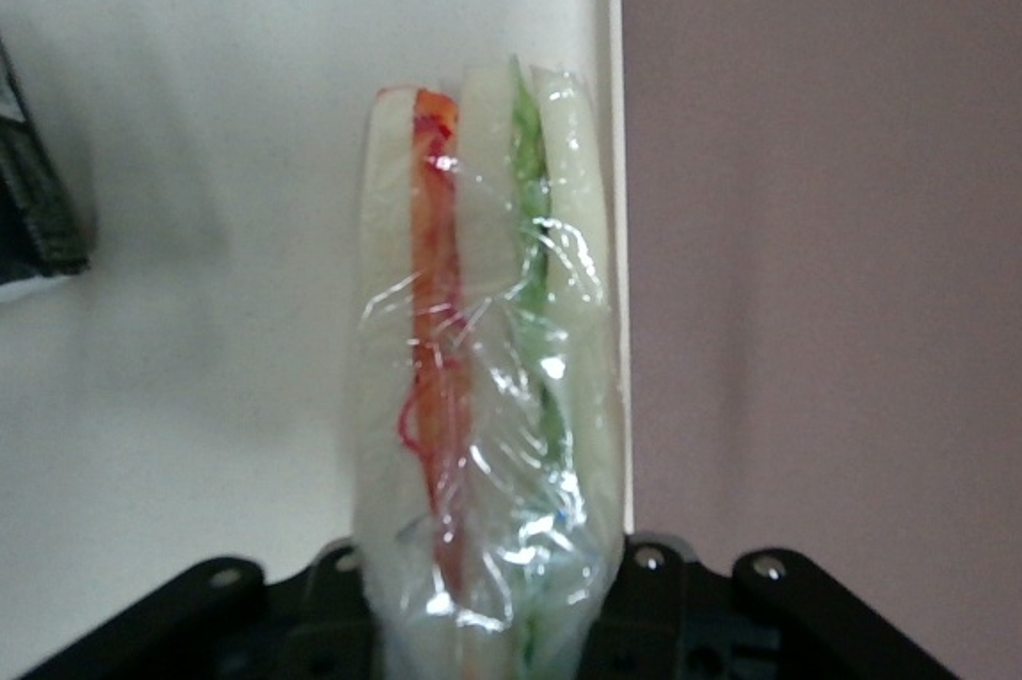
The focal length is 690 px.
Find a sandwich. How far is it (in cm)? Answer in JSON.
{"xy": [486, 403], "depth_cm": 12.1}
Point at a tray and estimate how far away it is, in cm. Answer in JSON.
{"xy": [201, 84], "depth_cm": 17.7}
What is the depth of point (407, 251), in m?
0.13
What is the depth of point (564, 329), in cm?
12.9
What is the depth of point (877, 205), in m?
0.21
